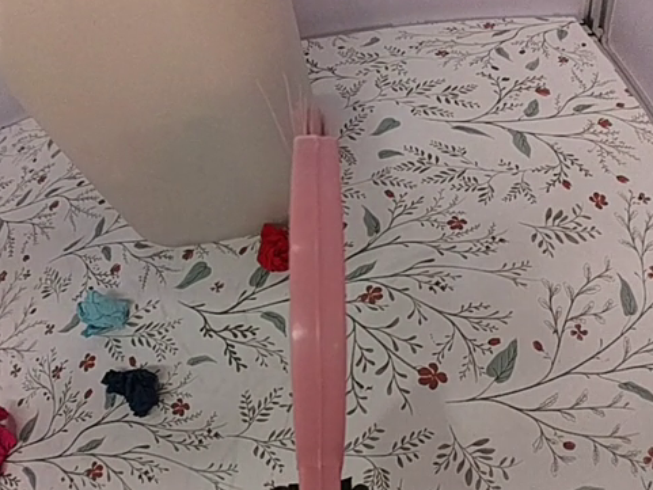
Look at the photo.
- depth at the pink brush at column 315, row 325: 8 centimetres.
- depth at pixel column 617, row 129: 38 centimetres.
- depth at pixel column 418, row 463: 26 centimetres.
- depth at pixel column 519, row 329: 30 centimetres.
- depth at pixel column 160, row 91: 25 centimetres.
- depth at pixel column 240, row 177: 32 centimetres.
